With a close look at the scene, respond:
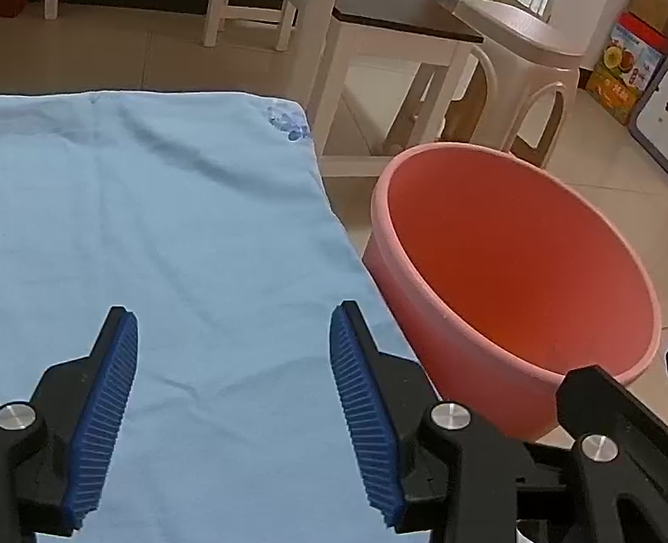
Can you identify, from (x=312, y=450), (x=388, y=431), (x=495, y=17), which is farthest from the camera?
(x=495, y=17)

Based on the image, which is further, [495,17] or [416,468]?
[495,17]

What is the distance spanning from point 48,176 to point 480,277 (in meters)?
0.35

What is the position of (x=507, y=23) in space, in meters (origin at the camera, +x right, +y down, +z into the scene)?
(0.393, -0.505, 0.988)

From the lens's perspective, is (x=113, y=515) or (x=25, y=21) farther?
(x=25, y=21)

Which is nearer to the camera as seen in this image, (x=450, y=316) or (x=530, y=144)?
(x=450, y=316)

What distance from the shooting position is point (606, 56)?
225.2 centimetres

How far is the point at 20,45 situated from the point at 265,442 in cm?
155.9

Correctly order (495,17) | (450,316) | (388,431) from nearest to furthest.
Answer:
(388,431)
(450,316)
(495,17)

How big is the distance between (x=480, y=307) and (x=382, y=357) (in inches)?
14.94

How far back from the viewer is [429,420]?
3.33 inches

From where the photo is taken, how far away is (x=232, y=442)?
218 mm

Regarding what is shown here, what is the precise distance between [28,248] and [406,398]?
238mm

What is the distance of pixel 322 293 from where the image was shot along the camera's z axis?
0.944 feet

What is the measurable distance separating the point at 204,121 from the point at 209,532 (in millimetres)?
272

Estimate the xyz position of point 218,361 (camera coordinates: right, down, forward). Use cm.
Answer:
(-5.4, 4.4, 24.4)

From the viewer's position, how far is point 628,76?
84.77 inches

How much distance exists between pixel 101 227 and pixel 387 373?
0.757 ft

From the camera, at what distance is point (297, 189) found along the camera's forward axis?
336 millimetres

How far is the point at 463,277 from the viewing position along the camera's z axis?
1.471 ft

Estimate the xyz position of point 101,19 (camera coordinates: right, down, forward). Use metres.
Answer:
(-0.769, -0.840, 1.484)

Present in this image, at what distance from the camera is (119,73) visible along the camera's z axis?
1.29 m

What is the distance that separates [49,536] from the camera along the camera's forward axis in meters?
0.16
